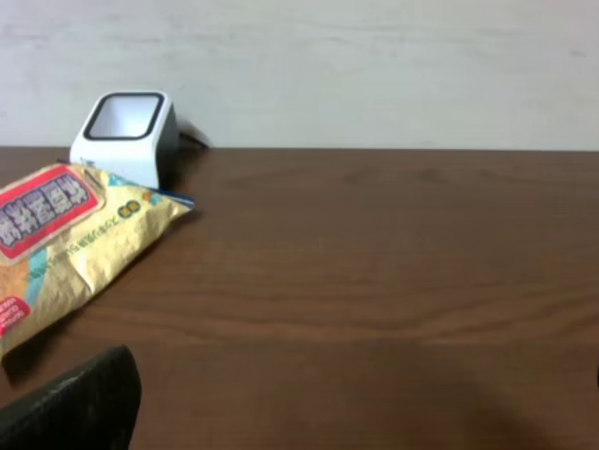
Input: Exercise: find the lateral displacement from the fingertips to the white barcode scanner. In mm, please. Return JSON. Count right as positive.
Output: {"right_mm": -235}
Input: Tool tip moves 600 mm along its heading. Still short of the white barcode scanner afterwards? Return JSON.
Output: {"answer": false}
